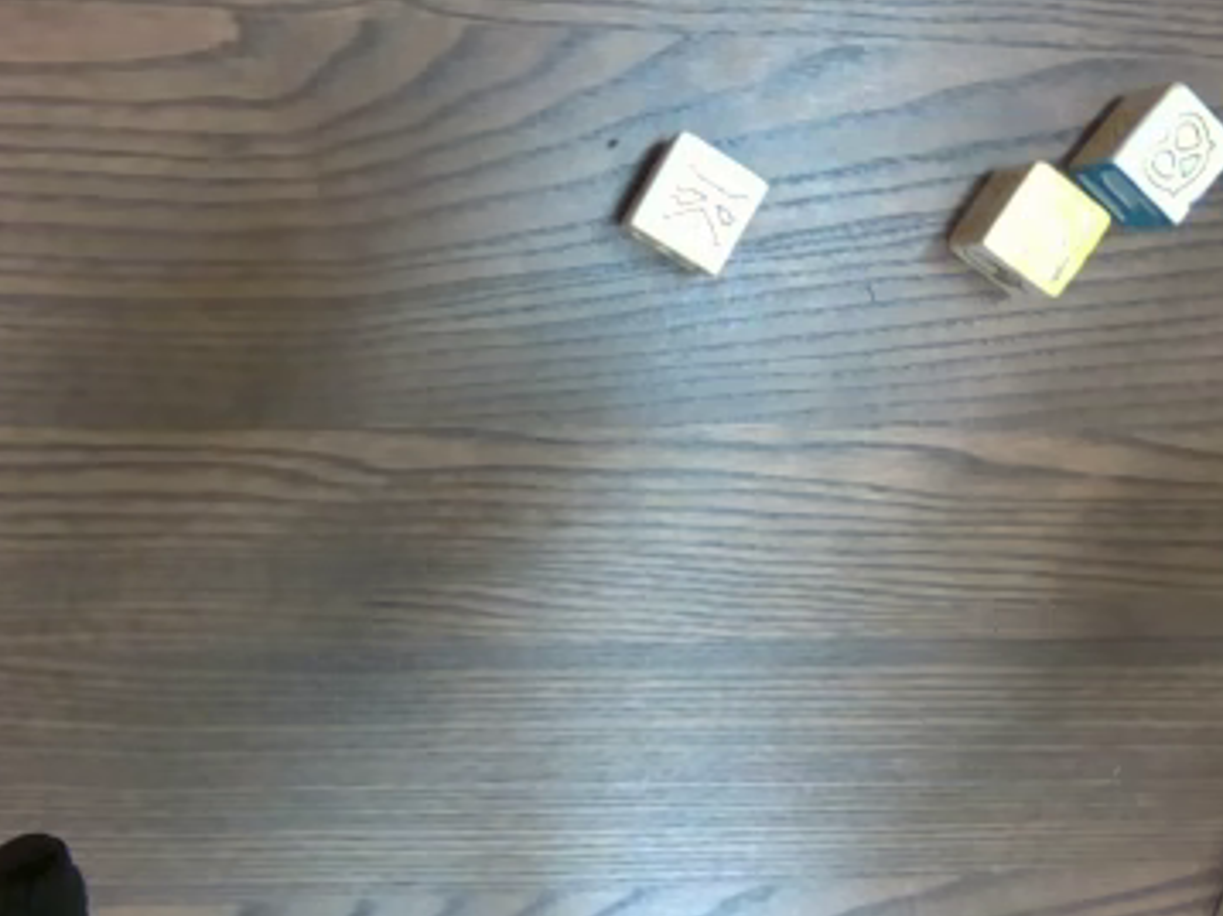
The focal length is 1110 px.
Query: Which way should a wrist camera swing, right or left, to re-center its view from the pale cream wooden cube near (702, 196) to the blue-lettered cream block near (1159, 152)?
Result: right
Query: From the camera's view, which side of the blue-lettered cream block near (1159, 152) should I push, left or right, to slide it away from the pale cream wooden cube near (702, 196)?
Result: left
Query: Would turning the camera to the right make the yellow wooden cube near (1029, 234) drift toward the edge of the frame?
Result: no
